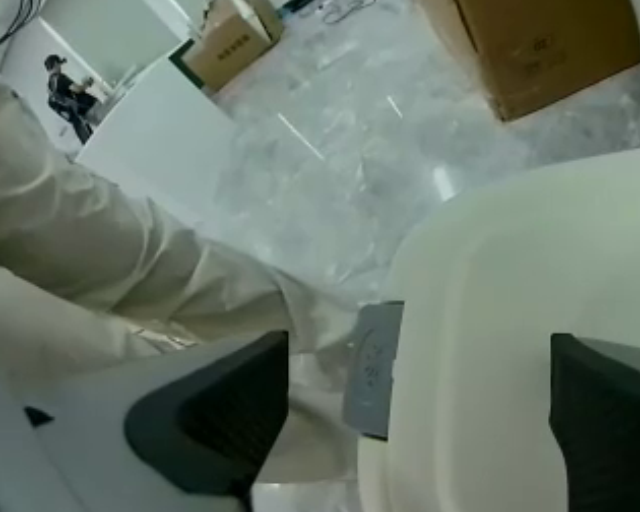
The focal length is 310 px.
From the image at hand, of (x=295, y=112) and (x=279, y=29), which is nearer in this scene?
(x=295, y=112)

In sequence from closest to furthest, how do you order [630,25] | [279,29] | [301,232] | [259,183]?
[630,25], [301,232], [259,183], [279,29]

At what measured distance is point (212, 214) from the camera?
1.300 m

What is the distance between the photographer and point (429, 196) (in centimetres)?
65.1

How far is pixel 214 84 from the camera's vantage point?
2516 mm

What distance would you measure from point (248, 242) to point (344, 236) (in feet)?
1.259

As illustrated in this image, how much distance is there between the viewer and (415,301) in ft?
0.507

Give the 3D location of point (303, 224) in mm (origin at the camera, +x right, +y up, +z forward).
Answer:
(-47, 88, 887)

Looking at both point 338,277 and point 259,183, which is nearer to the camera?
point 338,277

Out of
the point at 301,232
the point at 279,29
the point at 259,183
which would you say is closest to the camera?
the point at 301,232

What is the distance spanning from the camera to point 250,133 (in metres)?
1.494

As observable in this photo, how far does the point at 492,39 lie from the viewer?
414mm

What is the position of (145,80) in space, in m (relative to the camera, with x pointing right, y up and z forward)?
(-0.826, 0.723, 1.218)

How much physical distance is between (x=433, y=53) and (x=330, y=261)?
0.810m

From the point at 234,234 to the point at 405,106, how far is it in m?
0.716

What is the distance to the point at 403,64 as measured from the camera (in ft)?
3.150

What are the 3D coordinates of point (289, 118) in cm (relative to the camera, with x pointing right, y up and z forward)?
(-15.6, 59.4, 129.7)

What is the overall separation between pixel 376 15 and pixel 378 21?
126mm

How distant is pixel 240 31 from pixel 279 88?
3.664ft

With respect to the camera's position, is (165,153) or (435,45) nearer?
(435,45)

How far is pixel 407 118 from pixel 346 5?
1.742m

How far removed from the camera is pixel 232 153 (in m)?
1.500

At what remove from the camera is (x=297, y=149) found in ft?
3.654
